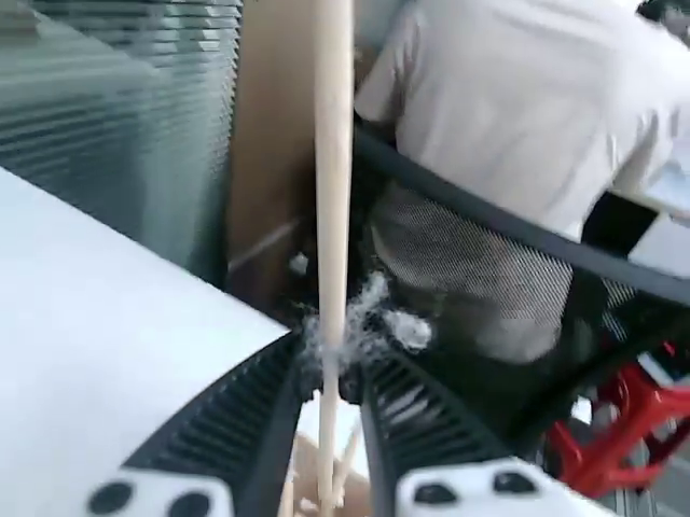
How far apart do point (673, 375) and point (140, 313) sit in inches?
47.90

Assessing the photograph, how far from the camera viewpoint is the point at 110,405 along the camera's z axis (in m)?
0.379

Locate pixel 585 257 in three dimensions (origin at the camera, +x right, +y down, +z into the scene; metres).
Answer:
(0.218, -0.001, 0.461)

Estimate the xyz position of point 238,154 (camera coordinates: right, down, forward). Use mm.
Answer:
(-280, -251, 1170)

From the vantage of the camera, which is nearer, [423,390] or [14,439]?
[423,390]

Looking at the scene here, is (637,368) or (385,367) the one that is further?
(637,368)

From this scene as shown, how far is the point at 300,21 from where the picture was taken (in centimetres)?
110.3

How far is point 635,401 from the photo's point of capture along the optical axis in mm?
1203

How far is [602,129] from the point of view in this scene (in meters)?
0.629

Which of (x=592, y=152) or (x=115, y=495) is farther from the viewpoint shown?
(x=592, y=152)

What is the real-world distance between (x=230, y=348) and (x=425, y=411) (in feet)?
1.268

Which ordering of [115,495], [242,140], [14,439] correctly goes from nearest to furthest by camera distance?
[115,495], [14,439], [242,140]

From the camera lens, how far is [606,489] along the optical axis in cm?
126.3

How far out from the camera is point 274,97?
116.4cm

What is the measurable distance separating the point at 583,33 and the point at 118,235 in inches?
24.03

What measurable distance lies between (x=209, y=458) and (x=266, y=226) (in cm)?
135.7

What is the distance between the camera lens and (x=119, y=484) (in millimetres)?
75

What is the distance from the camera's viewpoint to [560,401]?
705 millimetres

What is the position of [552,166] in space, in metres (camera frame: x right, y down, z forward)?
(0.265, -0.125, 0.656)

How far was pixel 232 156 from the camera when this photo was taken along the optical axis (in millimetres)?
1157

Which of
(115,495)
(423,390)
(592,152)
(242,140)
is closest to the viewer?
(115,495)

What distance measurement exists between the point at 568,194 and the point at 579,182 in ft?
0.066

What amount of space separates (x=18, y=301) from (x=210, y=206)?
0.822m
